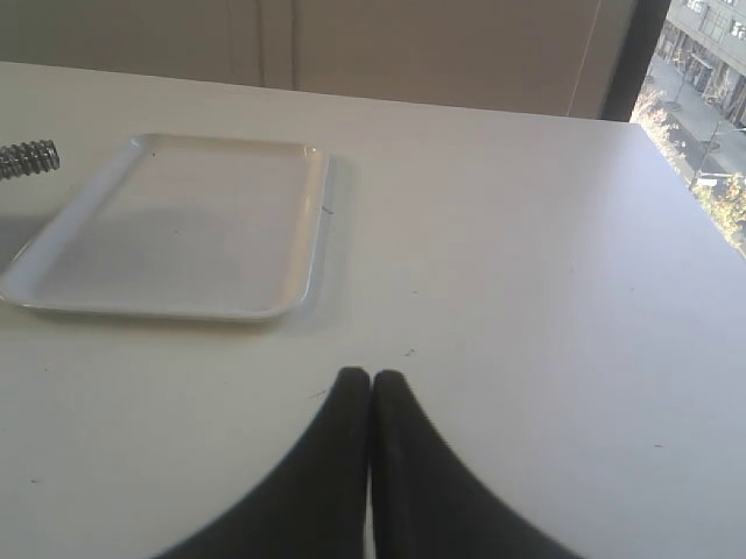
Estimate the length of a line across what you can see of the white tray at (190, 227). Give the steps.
Physical size: about 19.3 cm
Opposite edges: (55, 218), (316, 236)
Size in pixels = sqrt((316 - 55)^2 + (236 - 218)^2) = 262 px
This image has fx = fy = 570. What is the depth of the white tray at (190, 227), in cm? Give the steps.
Depth = focal length * physical size / size in pixels = 570 * 19.3 / 262 = 42.0 cm
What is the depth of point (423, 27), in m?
0.749
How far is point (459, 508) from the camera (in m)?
0.070
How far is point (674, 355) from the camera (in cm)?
35.2
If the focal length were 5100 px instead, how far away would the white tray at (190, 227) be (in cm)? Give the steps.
Depth = focal length * physical size / size in pixels = 5100 * 19.3 / 262 = 375.7 cm
